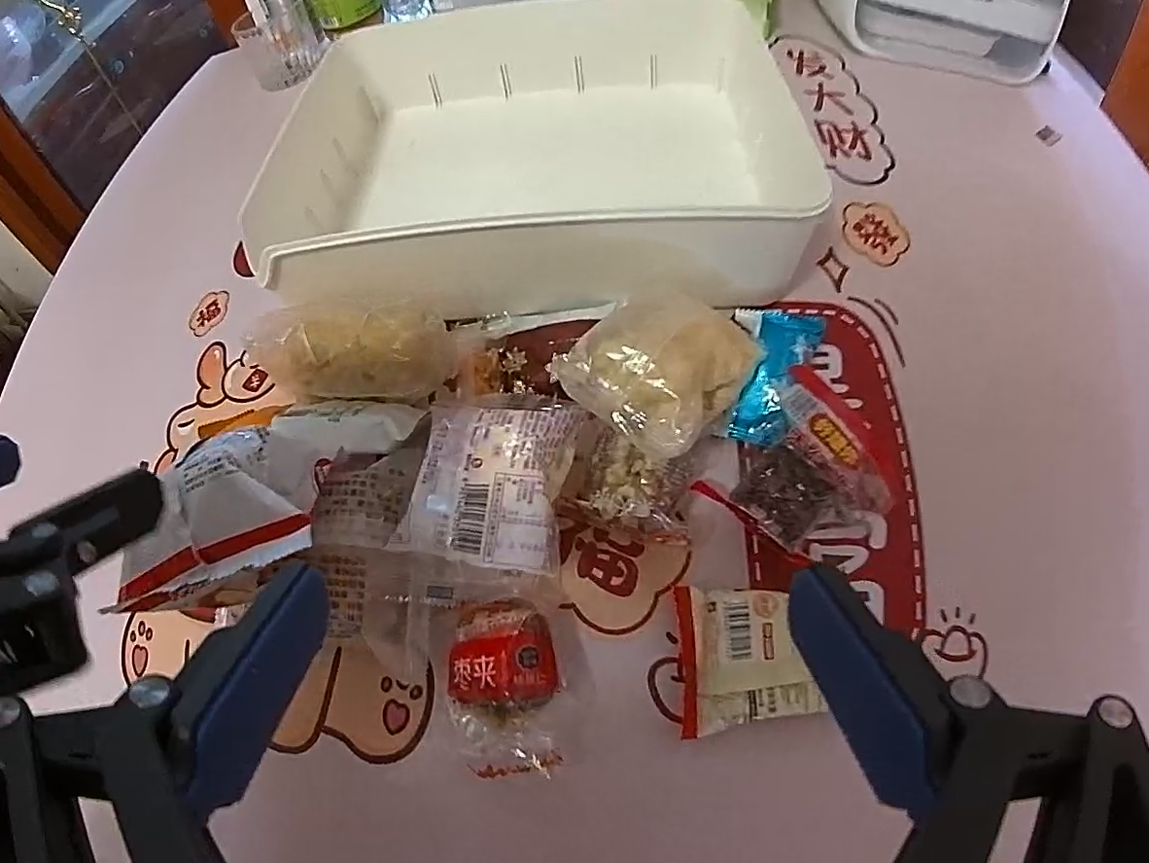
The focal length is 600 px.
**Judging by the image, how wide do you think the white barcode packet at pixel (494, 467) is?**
My estimate is 0.057 meters.

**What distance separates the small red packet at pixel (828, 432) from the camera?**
Somewhere near 0.261 meters.

